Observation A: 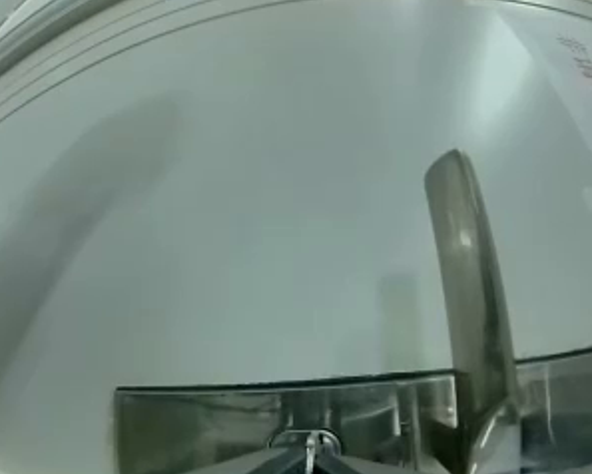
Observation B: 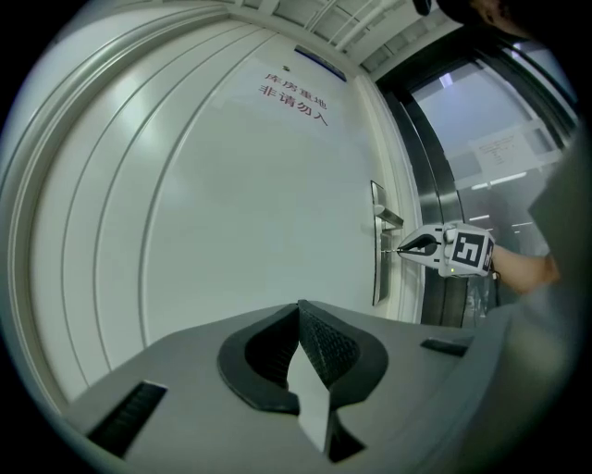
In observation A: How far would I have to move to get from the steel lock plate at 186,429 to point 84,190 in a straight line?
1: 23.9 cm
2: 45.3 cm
1: 23.9 cm
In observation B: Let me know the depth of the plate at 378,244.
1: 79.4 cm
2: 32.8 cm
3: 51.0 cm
2: 32.8 cm
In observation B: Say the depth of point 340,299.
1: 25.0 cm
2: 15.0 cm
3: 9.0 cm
1: 25.0 cm
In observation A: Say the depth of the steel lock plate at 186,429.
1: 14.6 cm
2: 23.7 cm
1: 14.6 cm
